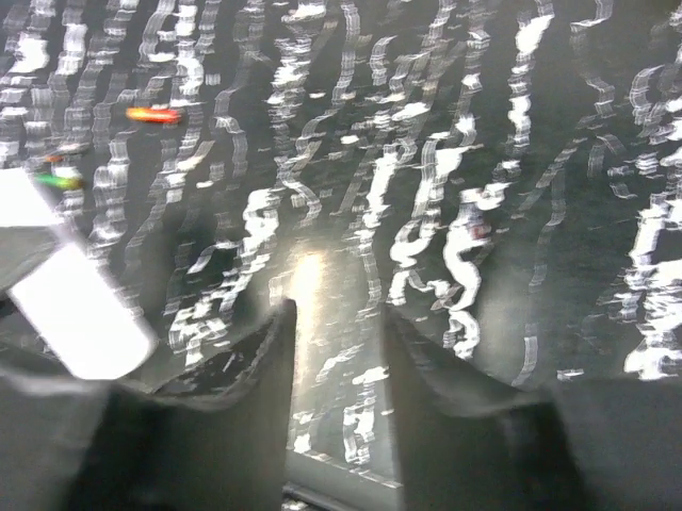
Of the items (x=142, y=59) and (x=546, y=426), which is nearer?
(x=546, y=426)

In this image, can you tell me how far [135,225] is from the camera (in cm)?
38.7

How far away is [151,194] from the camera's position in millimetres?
384

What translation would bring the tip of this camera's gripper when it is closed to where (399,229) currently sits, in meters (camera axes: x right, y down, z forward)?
(0.044, -0.043, 0.176)

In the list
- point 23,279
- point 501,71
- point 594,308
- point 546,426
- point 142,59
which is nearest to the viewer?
point 546,426

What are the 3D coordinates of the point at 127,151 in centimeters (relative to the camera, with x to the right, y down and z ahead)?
(-20.6, -10.3, 39.2)

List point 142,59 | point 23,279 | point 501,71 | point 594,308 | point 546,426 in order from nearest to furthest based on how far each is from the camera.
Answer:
point 546,426 < point 23,279 < point 594,308 < point 501,71 < point 142,59

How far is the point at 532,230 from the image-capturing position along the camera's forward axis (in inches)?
11.86

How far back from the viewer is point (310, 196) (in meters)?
0.34

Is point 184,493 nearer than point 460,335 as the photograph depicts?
Yes

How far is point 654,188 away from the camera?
0.926 feet

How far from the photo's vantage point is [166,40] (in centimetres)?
38.6

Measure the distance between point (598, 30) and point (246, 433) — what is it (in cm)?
35.8

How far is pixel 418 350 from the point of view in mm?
105

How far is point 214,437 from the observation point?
4.8 centimetres

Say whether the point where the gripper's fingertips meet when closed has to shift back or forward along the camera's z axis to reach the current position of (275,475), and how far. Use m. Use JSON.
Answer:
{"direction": "back", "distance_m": 0.051}

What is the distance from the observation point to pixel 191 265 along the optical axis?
1.216ft

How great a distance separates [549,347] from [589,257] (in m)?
0.07

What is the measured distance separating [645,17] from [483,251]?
0.641 ft

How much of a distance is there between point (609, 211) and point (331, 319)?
0.22 m

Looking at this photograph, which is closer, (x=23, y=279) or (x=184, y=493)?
(x=184, y=493)

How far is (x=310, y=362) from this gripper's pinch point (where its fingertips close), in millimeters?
203

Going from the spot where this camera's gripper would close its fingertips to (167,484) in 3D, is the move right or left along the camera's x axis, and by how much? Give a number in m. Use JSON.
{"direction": "left", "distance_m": 0.017}

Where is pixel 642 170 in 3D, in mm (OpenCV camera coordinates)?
(205, -62, 285)

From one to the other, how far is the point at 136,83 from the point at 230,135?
117 mm

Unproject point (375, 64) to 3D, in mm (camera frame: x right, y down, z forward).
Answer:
(25, -158, 335)

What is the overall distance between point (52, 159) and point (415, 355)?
455 millimetres
